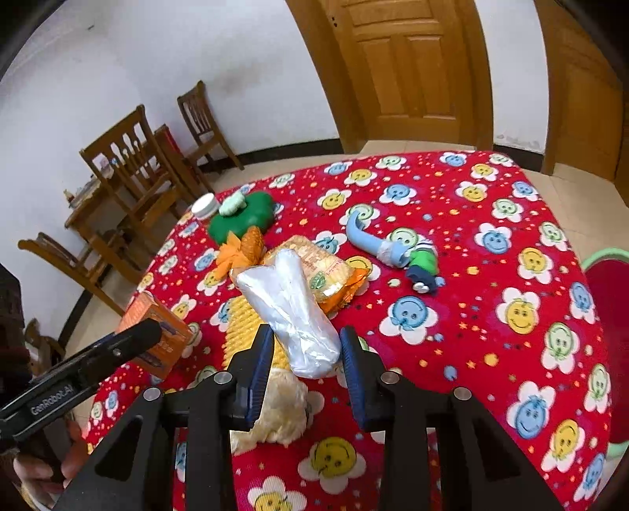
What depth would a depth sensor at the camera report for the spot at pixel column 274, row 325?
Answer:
11.5 centimetres.
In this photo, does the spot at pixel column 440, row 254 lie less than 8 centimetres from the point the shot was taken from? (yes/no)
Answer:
No.
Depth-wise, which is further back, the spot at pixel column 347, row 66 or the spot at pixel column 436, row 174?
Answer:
The spot at pixel column 347, row 66.
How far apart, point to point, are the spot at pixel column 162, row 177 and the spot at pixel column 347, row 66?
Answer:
131.2 centimetres.
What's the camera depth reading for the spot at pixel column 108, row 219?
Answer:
114.6 centimetres.
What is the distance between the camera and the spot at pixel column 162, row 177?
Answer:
107.8 centimetres.
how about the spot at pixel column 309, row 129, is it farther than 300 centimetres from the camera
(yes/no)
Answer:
No.
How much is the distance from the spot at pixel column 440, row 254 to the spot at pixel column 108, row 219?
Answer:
172.8 centimetres.
